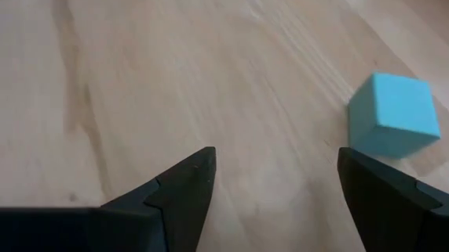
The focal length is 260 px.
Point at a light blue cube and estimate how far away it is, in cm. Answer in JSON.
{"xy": [392, 115], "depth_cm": 11.3}
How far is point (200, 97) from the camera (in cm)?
14.1
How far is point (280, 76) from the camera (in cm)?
15.4
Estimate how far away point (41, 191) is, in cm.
10.9
